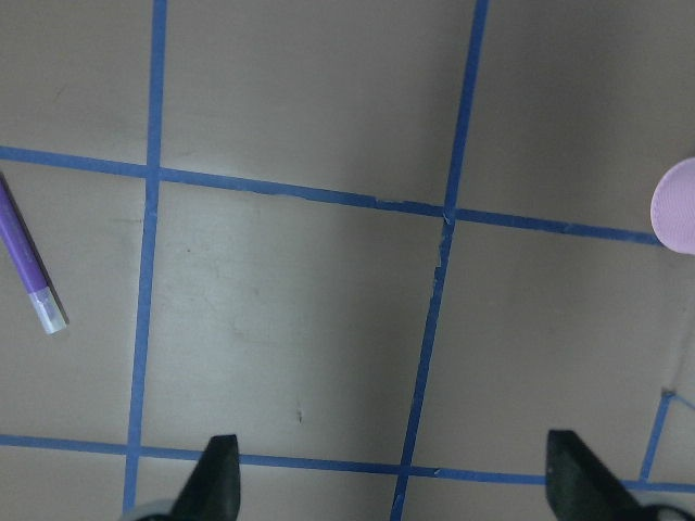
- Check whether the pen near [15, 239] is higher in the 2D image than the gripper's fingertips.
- Yes.
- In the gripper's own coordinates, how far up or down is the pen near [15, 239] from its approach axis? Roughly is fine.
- 50mm up.
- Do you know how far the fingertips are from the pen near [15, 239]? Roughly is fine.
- 357mm.
